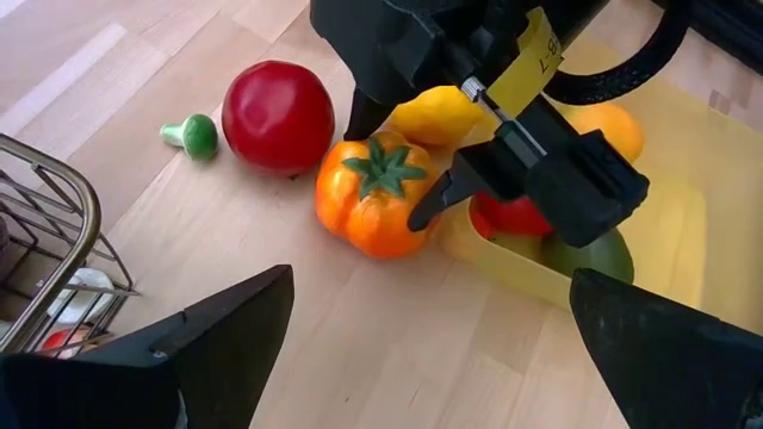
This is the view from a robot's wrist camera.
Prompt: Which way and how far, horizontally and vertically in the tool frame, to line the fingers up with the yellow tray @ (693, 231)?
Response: 269 mm right, 74 mm down.

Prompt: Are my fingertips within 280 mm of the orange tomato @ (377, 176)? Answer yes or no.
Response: Yes.

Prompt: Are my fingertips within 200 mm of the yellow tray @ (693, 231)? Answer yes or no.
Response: No.

